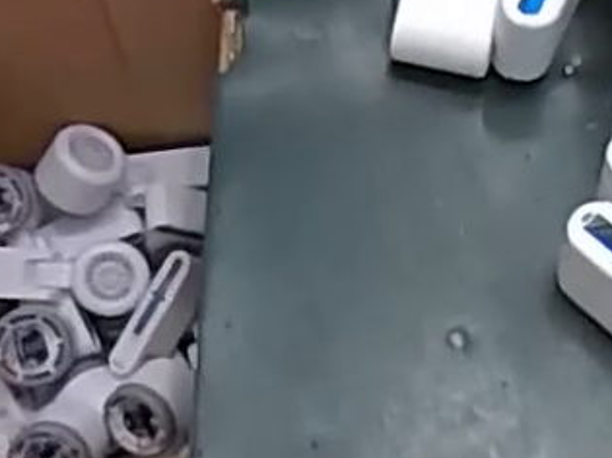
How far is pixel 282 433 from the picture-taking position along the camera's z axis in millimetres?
397

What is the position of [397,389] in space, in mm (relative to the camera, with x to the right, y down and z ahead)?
(33, 58, 404)

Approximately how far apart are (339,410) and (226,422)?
0.130 ft

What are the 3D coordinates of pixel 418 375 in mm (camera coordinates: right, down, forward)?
(41, 53, 406)

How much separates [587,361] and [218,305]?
138 mm

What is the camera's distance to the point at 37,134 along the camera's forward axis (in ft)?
2.943

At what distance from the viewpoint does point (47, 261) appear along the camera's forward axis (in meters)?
0.886

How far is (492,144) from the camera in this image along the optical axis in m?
0.449

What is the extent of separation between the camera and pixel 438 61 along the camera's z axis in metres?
0.450

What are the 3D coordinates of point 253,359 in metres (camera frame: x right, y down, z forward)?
(-0.019, 0.048, 0.416)

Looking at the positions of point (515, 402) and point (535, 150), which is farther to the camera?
point (535, 150)

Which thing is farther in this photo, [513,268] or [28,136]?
[28,136]

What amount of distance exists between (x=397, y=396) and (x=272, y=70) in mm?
138

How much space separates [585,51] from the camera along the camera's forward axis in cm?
45.3

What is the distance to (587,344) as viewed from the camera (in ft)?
1.339

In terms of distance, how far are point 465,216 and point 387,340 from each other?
59 millimetres

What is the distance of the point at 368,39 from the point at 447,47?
3.3cm

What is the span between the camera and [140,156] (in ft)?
3.061

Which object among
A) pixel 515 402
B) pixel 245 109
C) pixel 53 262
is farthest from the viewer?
pixel 53 262

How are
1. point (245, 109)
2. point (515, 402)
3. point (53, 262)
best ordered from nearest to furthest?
point (515, 402) < point (245, 109) < point (53, 262)

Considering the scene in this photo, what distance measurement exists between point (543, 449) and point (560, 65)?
159 millimetres

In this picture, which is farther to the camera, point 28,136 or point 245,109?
point 28,136

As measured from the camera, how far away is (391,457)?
389 millimetres
